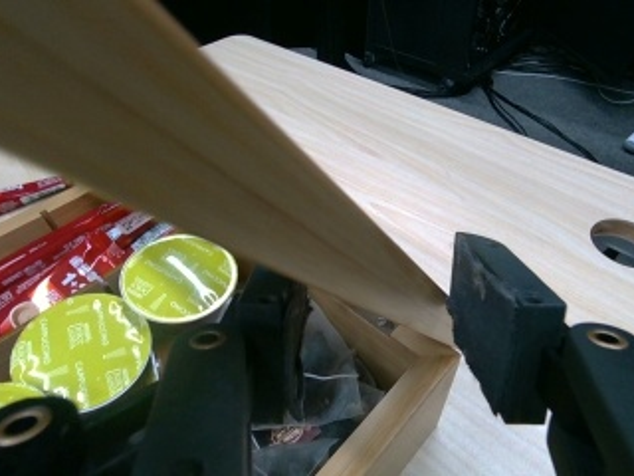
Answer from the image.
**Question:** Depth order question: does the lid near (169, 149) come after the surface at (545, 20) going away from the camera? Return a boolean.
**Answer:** false

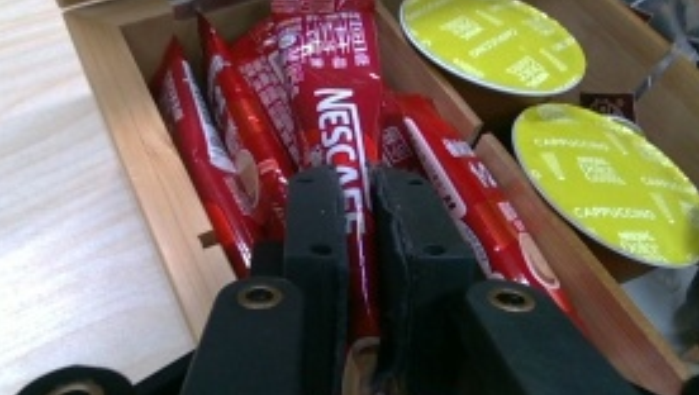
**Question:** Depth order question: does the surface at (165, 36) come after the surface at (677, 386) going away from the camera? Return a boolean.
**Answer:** true

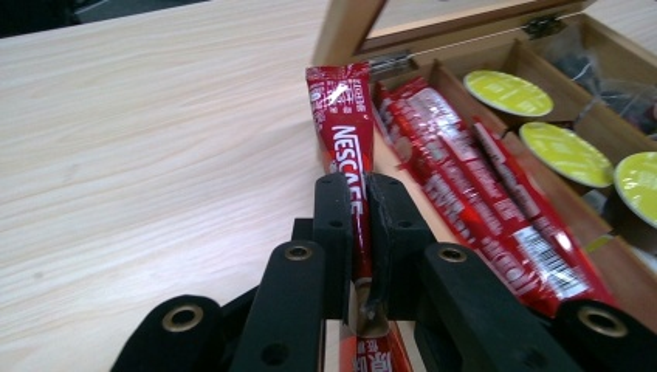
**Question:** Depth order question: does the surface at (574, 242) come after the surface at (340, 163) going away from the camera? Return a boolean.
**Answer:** true

